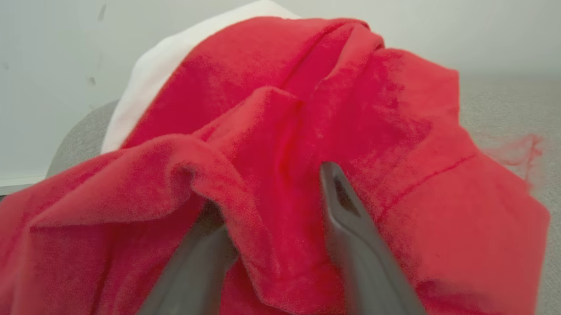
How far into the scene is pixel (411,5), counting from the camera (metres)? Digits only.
0.386
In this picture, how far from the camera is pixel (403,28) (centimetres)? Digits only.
40.9
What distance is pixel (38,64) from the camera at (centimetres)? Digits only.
36.4
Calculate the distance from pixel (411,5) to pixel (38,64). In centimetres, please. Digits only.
44.7
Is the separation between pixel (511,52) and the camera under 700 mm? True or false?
True
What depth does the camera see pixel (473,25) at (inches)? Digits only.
16.5
